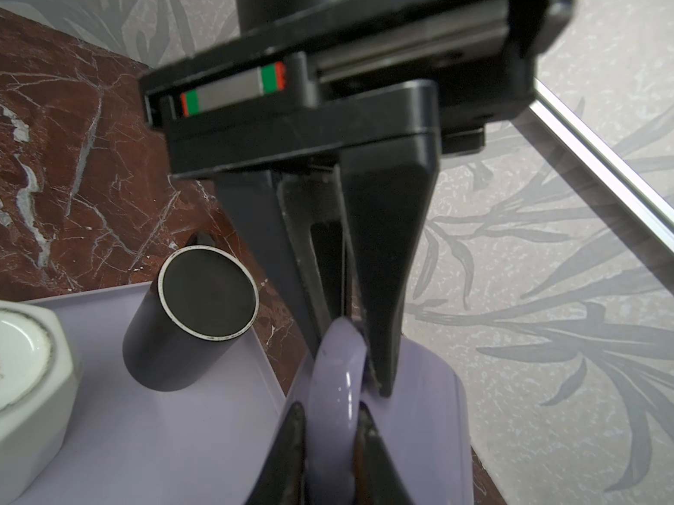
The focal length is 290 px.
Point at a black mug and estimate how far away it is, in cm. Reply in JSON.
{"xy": [195, 313], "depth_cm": 21.0}
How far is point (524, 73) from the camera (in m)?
0.062
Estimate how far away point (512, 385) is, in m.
0.499
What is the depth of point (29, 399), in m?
0.124
